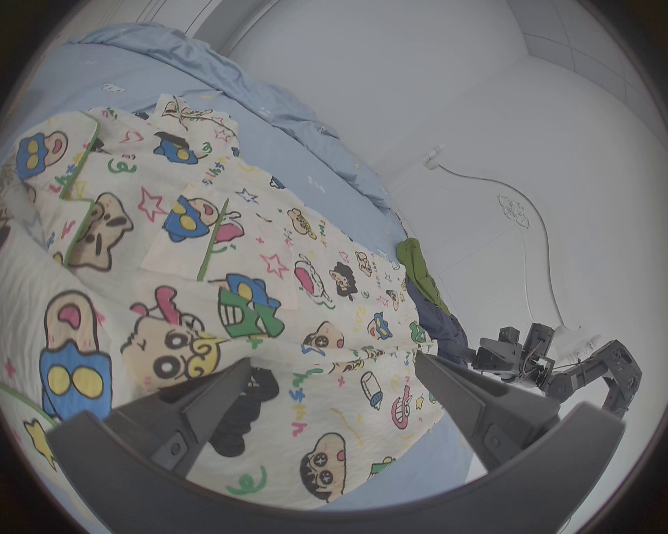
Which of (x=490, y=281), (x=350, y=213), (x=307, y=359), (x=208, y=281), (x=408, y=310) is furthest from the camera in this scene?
(x=490, y=281)

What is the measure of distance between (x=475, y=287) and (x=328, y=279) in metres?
0.81

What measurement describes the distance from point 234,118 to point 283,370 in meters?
0.42

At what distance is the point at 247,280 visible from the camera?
0.410 ft

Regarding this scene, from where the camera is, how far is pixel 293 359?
0.11m

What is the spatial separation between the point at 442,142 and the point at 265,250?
1517 mm

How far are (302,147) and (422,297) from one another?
1.763ft

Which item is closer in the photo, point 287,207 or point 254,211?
point 254,211

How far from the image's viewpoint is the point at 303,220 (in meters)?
0.24

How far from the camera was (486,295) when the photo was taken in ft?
2.10

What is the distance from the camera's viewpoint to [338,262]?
0.821 ft

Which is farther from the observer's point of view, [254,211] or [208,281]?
[254,211]

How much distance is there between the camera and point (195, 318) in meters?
0.08

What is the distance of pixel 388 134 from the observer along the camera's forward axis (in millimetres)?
1364

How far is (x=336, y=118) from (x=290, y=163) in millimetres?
1339

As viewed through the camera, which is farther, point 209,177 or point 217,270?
point 209,177

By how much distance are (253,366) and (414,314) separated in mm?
332

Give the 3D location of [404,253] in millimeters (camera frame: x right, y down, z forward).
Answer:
(218, -42, 538)

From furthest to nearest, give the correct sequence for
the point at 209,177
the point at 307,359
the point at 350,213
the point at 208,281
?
the point at 350,213 → the point at 209,177 → the point at 307,359 → the point at 208,281

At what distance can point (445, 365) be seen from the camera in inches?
2.76

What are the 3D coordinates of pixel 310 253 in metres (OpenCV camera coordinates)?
(-0.027, -0.016, 0.210)

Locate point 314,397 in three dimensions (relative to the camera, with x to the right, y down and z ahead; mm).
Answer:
(-14, 92, 110)

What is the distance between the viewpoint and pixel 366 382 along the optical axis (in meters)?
0.15
